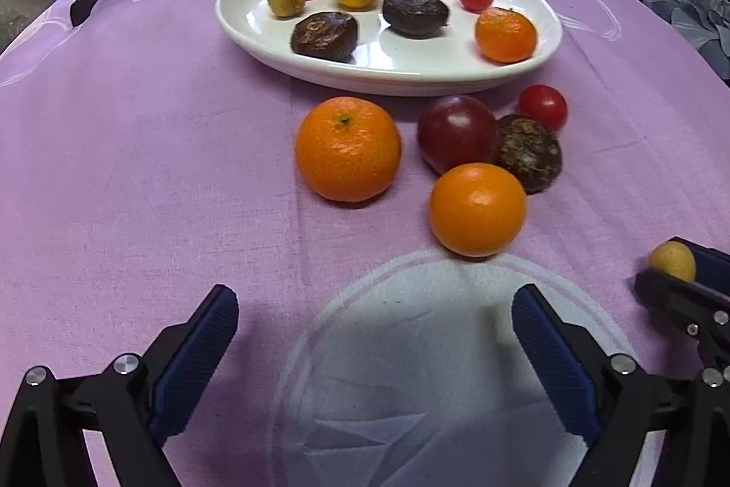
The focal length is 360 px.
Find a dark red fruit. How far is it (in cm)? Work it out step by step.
Position in the image: (459, 132)
Opposite edges: (417, 141), (497, 124)
Size in the image = √((497 − 417)² + (141 − 124)²) = 82 px
Physical size ≈ 3.6 cm
Distance from the camera = focal length × physical size ÷ size in the image = 360 × 3.6 ÷ 82 = 15.8 cm
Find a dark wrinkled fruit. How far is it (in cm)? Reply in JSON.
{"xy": [325, 33], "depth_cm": 19.3}
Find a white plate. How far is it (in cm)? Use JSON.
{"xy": [443, 60], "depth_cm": 22.2}
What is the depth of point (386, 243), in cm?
14.9
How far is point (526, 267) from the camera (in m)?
0.145
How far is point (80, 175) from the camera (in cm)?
15.9
